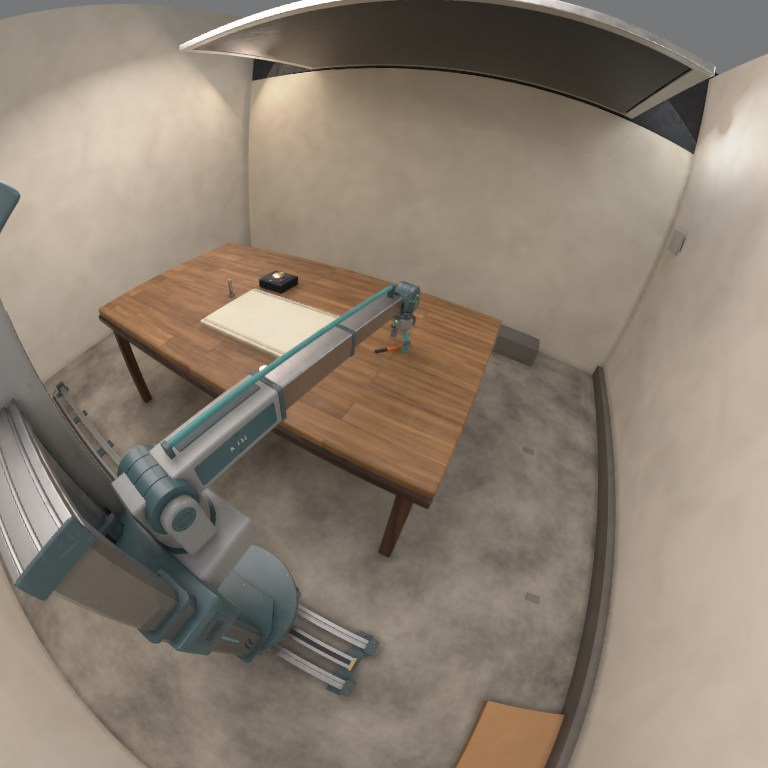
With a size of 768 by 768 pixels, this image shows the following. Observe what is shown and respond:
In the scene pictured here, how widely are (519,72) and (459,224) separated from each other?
1.344 m

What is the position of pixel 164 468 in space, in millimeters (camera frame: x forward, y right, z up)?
(475, -380, -146)

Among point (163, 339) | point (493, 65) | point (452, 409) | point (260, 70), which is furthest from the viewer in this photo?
point (260, 70)

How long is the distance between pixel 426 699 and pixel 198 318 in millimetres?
1897

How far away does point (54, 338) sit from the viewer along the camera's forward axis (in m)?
1.747

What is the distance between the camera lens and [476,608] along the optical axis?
1.198 meters

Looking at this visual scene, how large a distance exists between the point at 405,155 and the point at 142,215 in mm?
2350

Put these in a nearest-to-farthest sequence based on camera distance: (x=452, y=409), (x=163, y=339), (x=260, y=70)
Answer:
(x=452, y=409)
(x=163, y=339)
(x=260, y=70)

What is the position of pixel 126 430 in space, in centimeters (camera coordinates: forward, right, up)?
(162.6, -160.9, -29.1)

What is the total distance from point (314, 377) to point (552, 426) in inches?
75.36

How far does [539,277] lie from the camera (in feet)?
7.892

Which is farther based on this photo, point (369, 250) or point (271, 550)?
point (369, 250)

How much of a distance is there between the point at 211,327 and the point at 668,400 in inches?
90.44

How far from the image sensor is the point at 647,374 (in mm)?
1672

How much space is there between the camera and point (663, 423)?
1.322 m

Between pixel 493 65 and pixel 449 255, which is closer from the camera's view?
pixel 493 65

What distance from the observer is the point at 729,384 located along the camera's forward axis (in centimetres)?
84.5

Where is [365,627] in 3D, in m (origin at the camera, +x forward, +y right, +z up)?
(1.108, -0.076, -1.000)

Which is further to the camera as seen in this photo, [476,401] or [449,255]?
[449,255]

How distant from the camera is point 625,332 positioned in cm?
223.2

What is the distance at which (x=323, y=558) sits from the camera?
1321mm

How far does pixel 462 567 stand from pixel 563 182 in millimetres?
2574

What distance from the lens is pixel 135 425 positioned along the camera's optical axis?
1.667 meters
